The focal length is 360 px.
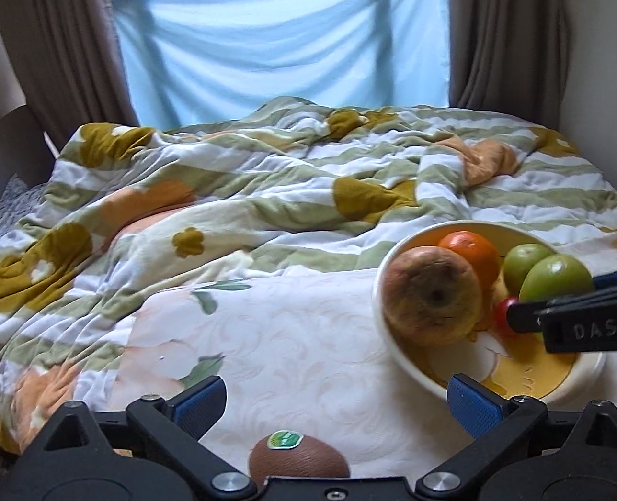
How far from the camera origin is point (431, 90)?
1.34m

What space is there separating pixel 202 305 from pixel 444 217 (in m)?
0.41

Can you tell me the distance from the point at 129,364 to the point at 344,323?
19.5 centimetres

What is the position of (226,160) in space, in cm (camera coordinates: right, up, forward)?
(-19.8, 22.1, 83.5)

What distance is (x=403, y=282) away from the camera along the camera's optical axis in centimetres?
22.4

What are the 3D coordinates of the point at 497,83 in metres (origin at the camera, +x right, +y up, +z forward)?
(0.692, 0.667, 1.117)

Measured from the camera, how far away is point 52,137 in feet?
3.89

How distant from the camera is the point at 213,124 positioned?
123.3 centimetres

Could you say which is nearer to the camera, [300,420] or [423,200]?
[300,420]

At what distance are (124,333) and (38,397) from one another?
0.23m

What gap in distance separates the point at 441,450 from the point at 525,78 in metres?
1.42

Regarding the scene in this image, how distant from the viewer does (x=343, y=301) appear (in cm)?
30.6

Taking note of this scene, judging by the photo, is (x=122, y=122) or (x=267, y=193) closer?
(x=267, y=193)

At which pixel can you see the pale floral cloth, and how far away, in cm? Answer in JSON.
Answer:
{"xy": [298, 337], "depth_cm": 28.3}

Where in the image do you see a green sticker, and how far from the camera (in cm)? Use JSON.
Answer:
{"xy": [285, 440], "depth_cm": 18.5}

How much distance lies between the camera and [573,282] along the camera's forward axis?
172mm

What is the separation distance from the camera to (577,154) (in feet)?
2.75

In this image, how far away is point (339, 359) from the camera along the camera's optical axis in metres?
0.26

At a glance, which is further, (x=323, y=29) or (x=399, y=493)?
(x=323, y=29)
